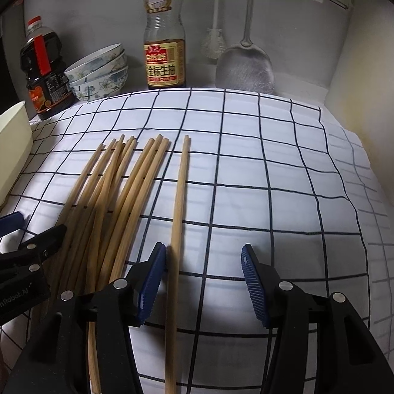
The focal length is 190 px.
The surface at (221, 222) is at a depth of 14 cm.
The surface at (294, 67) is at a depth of 27 cm.
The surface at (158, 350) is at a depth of 9 cm.
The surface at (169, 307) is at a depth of 10 cm.
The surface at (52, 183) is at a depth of 17 cm.
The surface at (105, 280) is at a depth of 11 cm.
